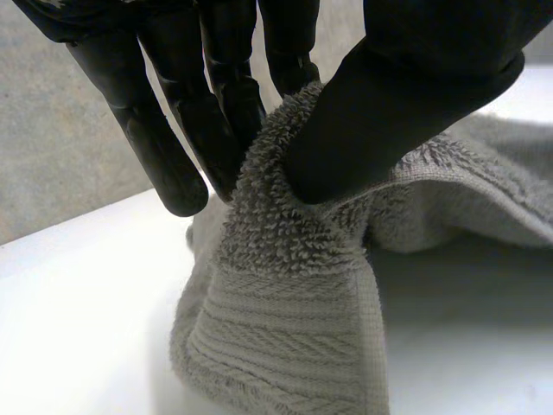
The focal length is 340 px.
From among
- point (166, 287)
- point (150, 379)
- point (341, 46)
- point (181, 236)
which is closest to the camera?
point (150, 379)

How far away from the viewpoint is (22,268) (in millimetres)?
476

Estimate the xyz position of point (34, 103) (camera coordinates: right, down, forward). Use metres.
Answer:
(-0.384, -0.170, 0.533)

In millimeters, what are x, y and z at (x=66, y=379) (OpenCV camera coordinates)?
(-171, 137, 273)

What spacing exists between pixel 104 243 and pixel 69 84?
0.273 metres

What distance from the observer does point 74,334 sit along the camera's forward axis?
1.051 feet

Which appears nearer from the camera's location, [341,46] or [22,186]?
[22,186]

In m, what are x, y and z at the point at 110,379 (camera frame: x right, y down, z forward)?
(-0.130, 0.132, 0.261)

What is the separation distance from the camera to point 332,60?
2.316 feet

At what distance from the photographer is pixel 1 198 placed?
558mm

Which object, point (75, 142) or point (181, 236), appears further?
point (75, 142)

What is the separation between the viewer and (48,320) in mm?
351

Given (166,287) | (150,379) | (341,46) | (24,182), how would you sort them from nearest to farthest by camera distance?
(150,379)
(166,287)
(24,182)
(341,46)

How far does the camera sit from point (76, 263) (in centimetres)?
44.7

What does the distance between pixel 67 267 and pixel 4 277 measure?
0.338ft

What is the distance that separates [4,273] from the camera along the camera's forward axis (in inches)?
18.78

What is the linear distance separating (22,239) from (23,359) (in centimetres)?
35.0

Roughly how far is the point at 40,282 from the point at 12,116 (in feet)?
0.931

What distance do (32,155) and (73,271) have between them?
0.254m

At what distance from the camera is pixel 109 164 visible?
605 millimetres

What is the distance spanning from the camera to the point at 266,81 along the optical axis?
666 millimetres

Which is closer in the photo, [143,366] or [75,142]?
[143,366]

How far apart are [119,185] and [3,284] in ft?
0.789
